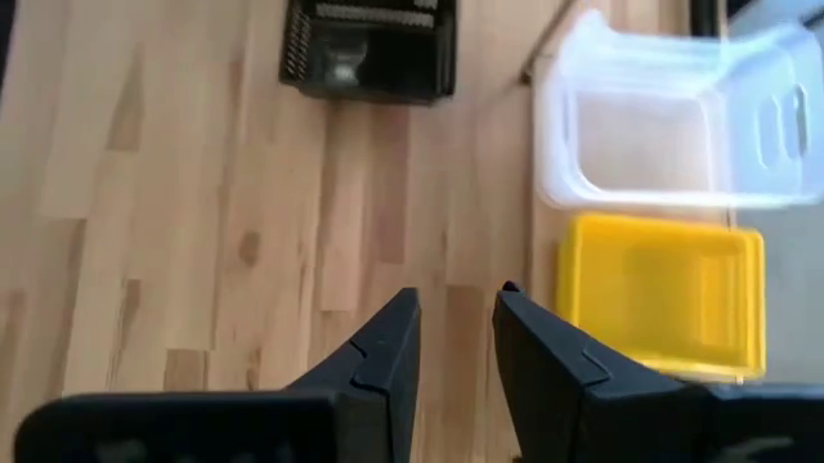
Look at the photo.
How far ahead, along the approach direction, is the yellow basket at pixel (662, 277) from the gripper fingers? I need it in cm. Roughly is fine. 27 centimetres.
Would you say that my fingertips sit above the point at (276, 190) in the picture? No.
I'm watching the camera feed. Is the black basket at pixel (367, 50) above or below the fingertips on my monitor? Above.
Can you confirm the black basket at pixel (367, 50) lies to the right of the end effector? No.
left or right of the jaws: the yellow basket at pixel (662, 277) Right.
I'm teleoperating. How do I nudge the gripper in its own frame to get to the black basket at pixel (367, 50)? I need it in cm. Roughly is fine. Left 6 centimetres; up 8 centimetres; forward 37 centimetres.
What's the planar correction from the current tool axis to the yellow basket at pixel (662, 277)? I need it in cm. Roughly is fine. Right 23 centimetres; down 13 centimetres.
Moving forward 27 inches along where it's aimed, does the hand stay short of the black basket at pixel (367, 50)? No.
